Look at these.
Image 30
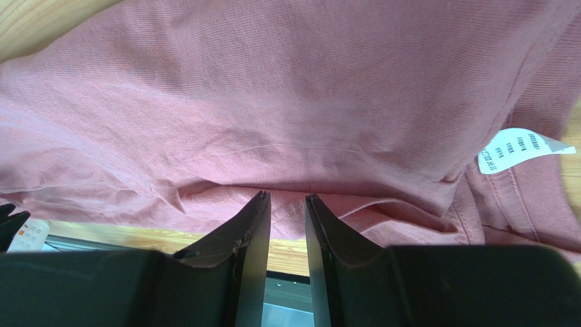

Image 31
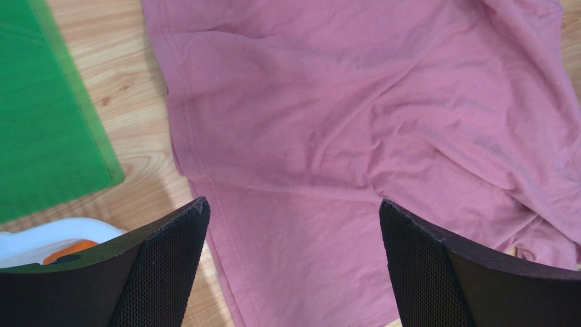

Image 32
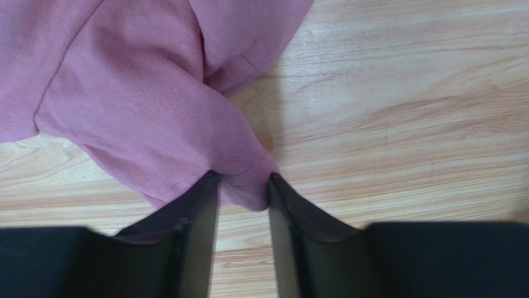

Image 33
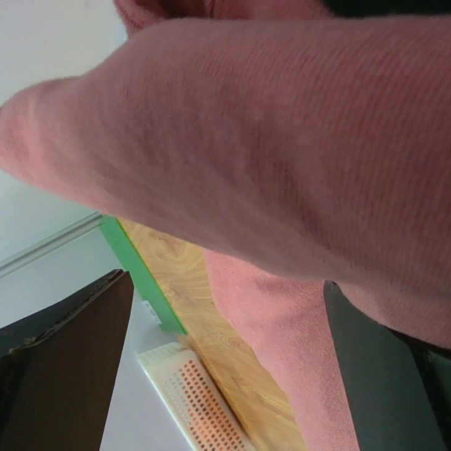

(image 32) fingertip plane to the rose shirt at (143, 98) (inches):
0.5
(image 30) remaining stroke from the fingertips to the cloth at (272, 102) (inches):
0.6
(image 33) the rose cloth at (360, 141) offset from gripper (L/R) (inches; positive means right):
0.8
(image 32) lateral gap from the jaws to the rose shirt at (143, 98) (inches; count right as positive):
-1.7
